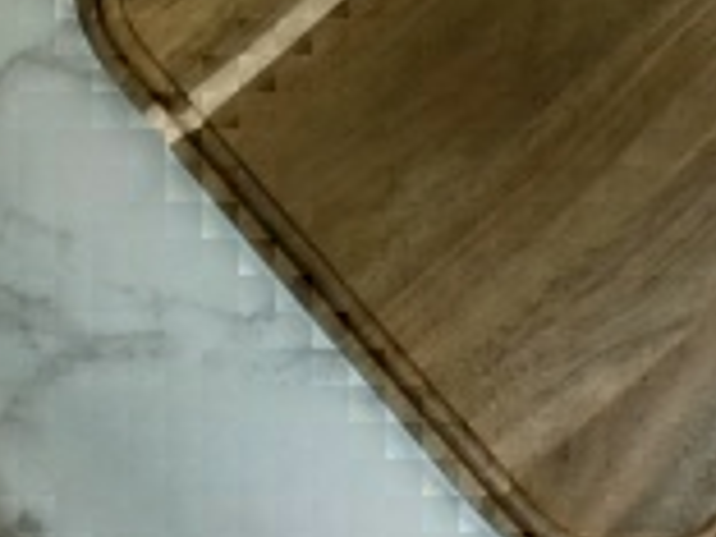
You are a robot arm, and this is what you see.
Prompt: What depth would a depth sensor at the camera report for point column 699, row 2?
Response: 44.7 centimetres

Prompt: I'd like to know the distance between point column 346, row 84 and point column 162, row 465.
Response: 14.2 centimetres

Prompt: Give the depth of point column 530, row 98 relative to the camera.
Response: 46.0 centimetres

